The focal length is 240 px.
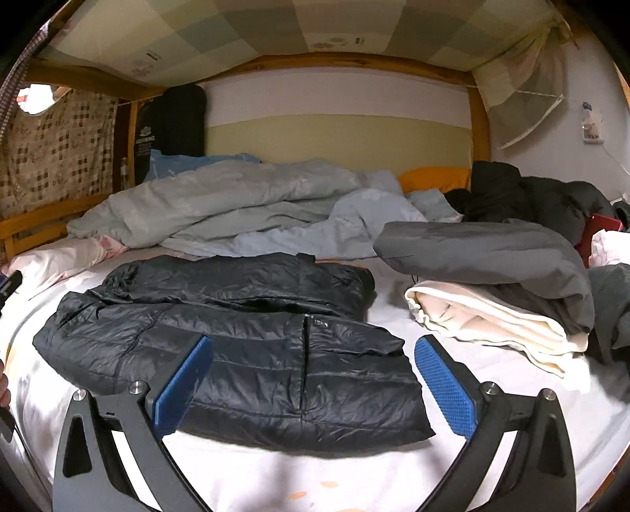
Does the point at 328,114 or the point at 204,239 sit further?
the point at 328,114

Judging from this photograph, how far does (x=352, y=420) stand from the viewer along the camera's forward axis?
0.146 meters

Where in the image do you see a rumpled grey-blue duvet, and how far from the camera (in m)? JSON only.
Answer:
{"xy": [236, 205], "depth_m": 0.760}

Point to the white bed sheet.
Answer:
(523, 377)

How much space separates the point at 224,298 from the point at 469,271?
0.325m

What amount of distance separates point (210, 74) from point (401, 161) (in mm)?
1088

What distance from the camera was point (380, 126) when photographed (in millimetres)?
1027

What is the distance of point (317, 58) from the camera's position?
869mm

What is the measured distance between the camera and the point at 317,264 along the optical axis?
395mm

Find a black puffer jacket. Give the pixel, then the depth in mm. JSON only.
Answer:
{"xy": [244, 338], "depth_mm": 234}

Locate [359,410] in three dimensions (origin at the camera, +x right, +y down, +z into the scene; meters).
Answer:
(0.032, 0.104, 0.152)

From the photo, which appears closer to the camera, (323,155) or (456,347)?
(456,347)

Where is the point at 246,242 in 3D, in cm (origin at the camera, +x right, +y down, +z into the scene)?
(-19.4, -6.8, 67.4)

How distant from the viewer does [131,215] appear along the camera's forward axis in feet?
2.411

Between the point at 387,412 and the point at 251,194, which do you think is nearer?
the point at 387,412

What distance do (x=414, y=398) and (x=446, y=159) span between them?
1.268 m

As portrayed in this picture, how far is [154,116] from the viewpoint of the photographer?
963 mm

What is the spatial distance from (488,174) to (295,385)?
2.435 feet

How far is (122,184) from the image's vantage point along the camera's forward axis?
42.22 inches

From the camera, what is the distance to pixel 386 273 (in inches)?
20.76
